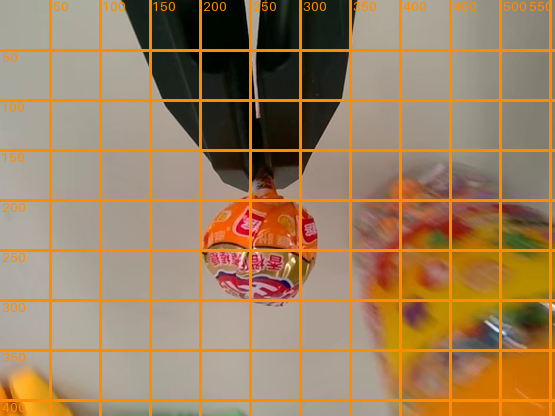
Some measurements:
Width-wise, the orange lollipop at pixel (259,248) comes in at 2.8 centimetres.
